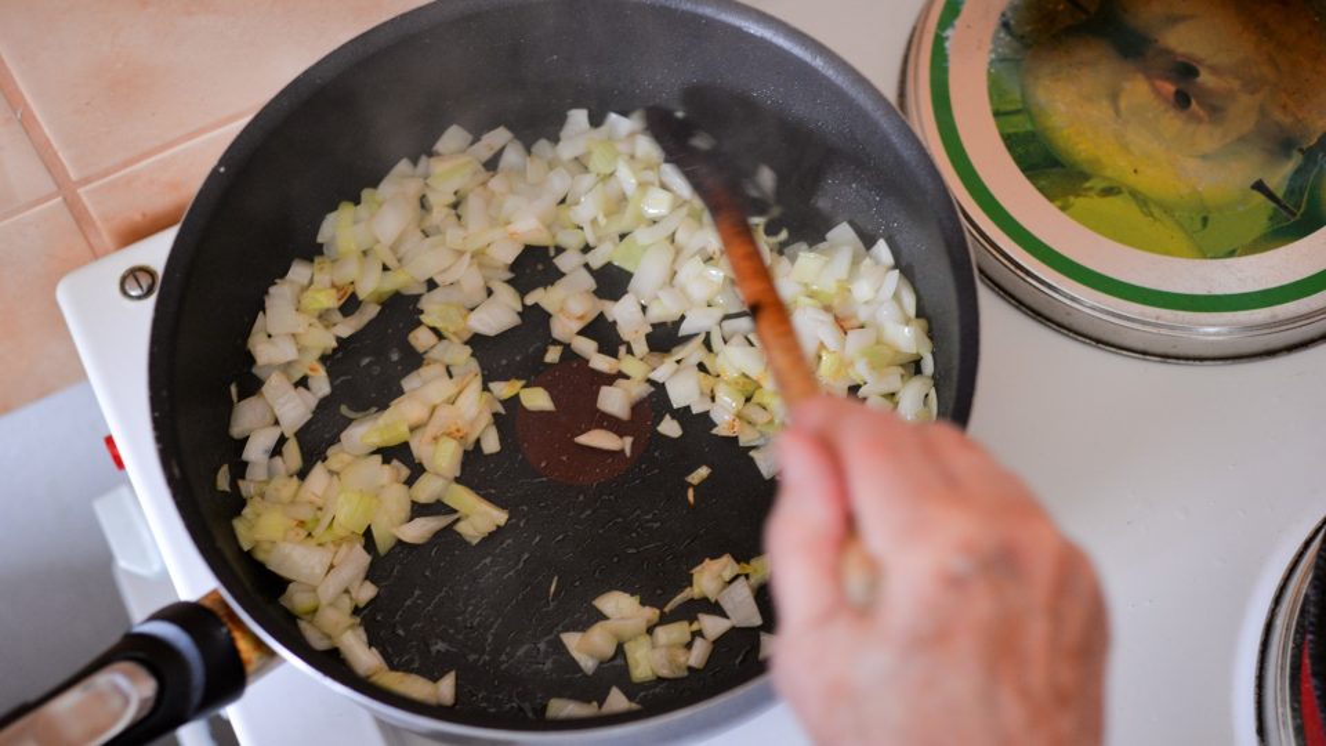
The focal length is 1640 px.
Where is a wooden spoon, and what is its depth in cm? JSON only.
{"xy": [757, 297], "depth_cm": 55.2}
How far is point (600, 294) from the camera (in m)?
0.70
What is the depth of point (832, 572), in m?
0.42
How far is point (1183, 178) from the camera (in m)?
0.65
